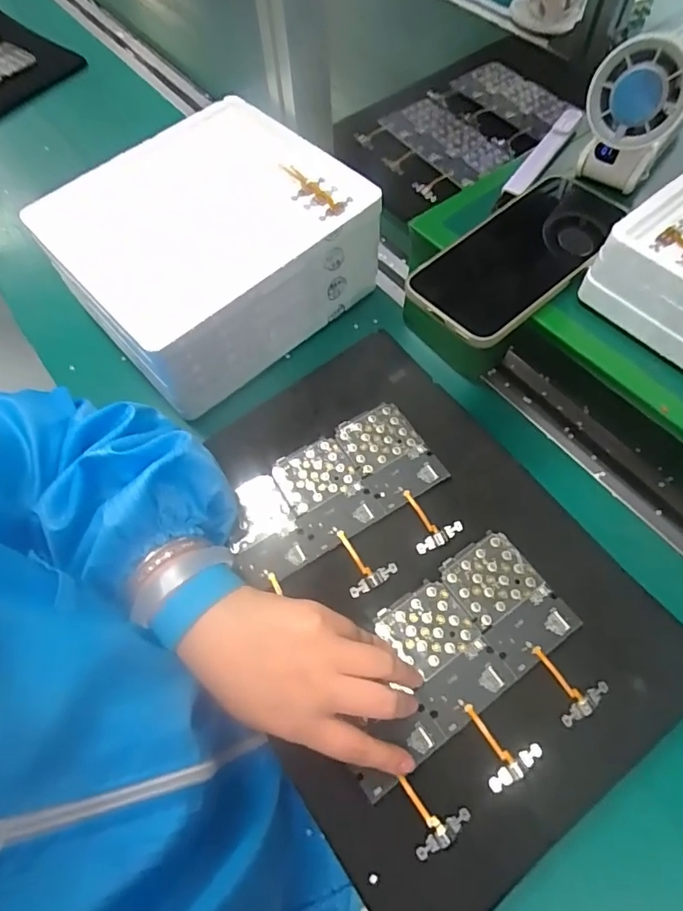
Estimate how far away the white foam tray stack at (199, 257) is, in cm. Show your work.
Edges: (110, 339), (349, 167)
True size ~ 25.9 cm
Apparent size = sqrt((349 - 110)**2 + (339 - 167)**2) = 294 px
Focal length ~ 510 px
Depth = focal length * true size / apparent size = 510 * 25.9 / 294 = 44.9 cm
